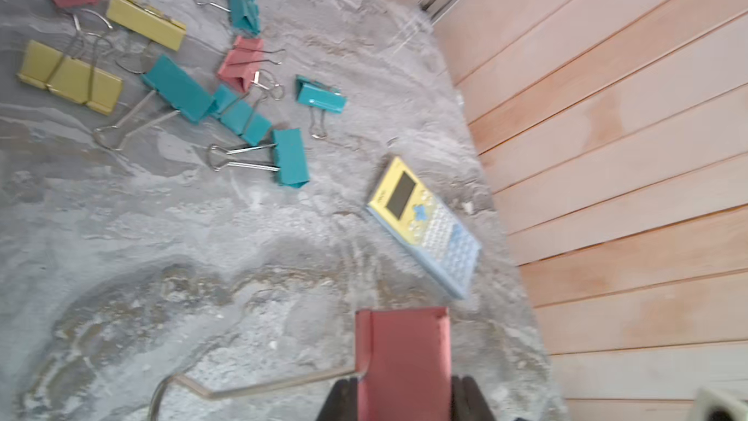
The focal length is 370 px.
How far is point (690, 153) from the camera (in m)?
0.431
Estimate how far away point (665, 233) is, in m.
0.457
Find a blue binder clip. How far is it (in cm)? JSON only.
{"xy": [290, 159], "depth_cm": 33.1}
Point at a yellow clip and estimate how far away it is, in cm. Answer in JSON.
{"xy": [137, 16], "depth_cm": 28.0}
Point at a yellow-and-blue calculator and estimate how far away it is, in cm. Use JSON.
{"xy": [407, 208], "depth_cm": 41.3}
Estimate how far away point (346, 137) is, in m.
0.404
